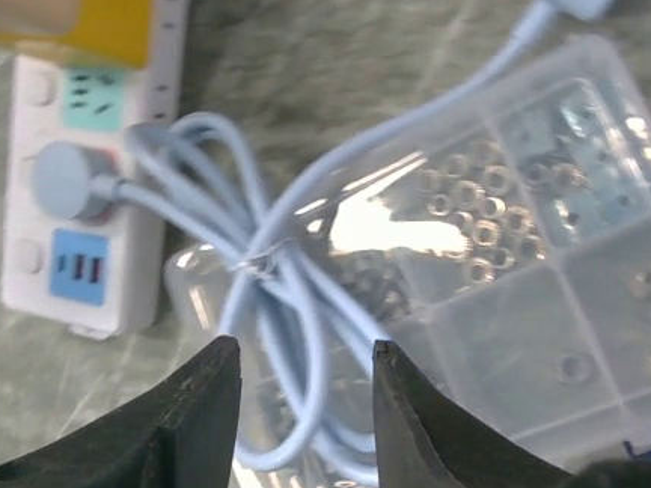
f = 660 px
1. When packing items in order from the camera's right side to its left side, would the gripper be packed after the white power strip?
no
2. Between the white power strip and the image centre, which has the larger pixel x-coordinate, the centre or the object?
the centre
